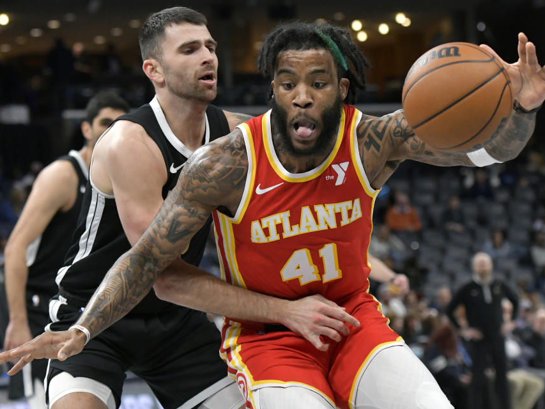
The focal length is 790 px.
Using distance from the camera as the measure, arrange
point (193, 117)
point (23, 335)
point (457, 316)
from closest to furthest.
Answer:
point (193, 117)
point (23, 335)
point (457, 316)

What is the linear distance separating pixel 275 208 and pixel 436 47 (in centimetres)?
87

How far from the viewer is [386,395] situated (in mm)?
2828

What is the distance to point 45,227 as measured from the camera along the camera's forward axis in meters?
4.43

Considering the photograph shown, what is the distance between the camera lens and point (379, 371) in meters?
2.87

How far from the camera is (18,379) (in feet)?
16.1

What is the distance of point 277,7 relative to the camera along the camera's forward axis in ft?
67.2

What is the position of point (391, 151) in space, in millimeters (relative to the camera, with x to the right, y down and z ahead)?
(474, -212, 3138)

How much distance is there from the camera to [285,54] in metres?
3.03

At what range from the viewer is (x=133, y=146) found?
3345 mm

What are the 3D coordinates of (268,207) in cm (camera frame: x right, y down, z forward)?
(-2, 1, 301)

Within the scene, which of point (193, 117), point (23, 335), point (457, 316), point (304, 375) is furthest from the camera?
point (457, 316)

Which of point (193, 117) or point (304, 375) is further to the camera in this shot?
point (193, 117)

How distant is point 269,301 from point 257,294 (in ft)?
0.25

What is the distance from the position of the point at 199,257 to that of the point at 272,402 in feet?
3.36

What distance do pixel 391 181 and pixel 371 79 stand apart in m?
8.69

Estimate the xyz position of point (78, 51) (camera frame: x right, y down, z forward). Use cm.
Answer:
(-525, -414, 2144)

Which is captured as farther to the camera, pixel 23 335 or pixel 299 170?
pixel 23 335

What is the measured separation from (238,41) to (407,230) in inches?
392

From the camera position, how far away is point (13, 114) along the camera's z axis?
57.4ft

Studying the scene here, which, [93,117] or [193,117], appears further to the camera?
[93,117]

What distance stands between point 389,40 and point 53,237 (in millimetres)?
21578

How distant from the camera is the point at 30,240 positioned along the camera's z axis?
4.38m
